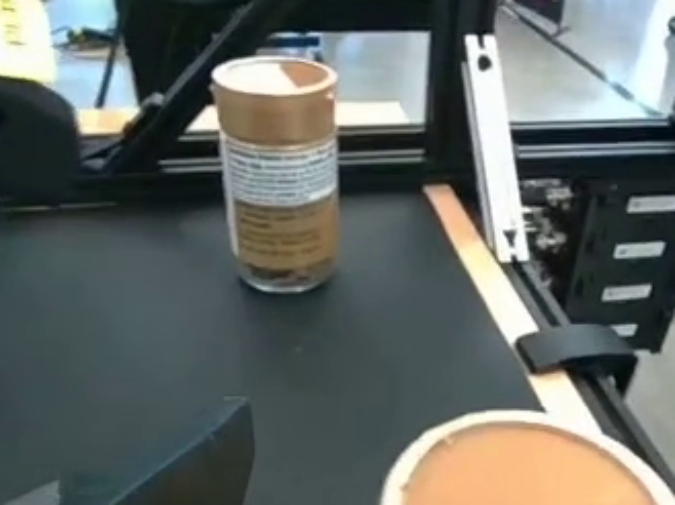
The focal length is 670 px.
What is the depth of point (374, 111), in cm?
60.2
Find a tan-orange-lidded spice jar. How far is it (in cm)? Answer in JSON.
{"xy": [271, 91], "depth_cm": 30.4}
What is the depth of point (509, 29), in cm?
401.2
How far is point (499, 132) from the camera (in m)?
0.428
